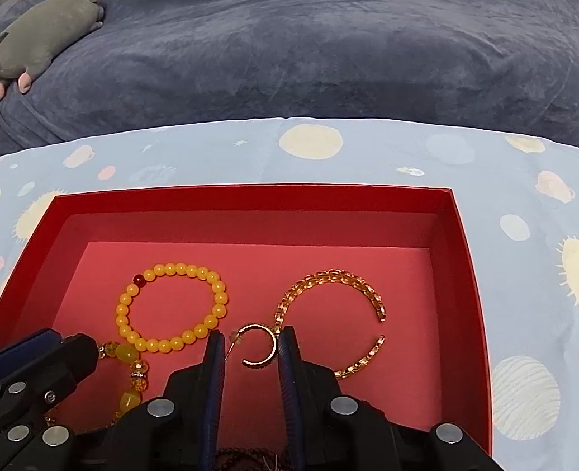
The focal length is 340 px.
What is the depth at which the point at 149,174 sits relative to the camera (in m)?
0.271

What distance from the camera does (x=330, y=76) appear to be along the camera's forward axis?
619mm

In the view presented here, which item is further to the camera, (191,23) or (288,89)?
(191,23)

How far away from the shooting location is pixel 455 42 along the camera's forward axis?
0.555 m

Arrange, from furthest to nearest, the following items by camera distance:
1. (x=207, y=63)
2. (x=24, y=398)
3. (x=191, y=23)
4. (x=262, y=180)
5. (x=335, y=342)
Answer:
(x=191, y=23) → (x=207, y=63) → (x=262, y=180) → (x=335, y=342) → (x=24, y=398)

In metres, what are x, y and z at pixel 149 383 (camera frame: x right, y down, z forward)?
(-0.072, 0.077, 0.158)

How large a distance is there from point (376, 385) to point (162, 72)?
716 millimetres

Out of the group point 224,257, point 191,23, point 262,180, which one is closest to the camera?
point 224,257

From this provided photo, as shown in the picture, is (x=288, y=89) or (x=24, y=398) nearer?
(x=24, y=398)

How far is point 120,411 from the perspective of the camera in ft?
0.474

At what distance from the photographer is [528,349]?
0.488ft

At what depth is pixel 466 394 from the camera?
4.54 inches

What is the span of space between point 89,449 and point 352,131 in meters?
0.275

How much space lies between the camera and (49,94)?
68.4 centimetres

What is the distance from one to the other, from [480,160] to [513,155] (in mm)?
39

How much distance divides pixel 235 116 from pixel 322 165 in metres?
0.499

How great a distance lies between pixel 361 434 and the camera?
0.217 ft

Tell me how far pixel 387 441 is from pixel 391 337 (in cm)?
10.5

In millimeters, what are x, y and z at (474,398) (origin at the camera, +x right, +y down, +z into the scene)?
(72, 59, 107)

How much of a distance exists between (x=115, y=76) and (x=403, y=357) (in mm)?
793

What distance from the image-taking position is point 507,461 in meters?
0.115

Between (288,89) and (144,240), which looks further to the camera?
(288,89)

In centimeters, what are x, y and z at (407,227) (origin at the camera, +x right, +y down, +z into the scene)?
(6.5, -0.5, 18.3)
